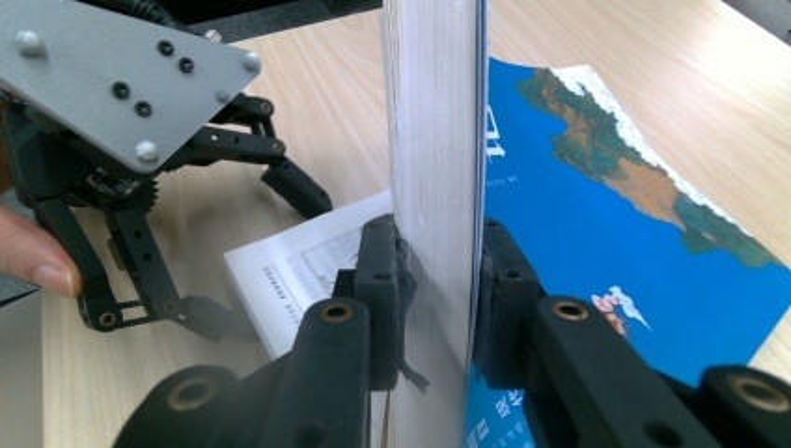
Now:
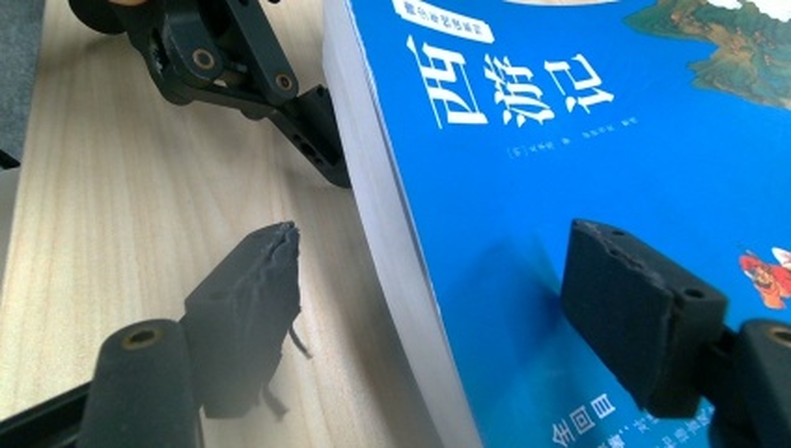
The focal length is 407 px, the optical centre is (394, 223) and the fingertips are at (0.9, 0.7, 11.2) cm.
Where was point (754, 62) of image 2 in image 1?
[589, 143]
